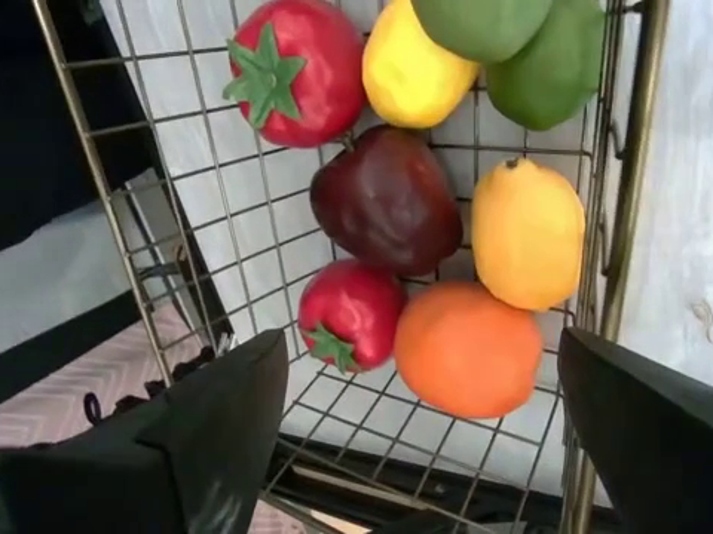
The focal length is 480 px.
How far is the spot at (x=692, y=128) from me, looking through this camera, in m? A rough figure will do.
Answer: 0.20 m
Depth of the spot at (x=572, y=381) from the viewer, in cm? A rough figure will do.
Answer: 10 cm
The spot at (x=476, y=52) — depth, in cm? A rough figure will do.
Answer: 16 cm
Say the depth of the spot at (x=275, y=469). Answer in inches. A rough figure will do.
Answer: 17 in
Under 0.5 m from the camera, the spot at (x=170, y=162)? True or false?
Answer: true
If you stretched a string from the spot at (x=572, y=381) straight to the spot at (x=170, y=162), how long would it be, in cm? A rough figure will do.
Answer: 38 cm
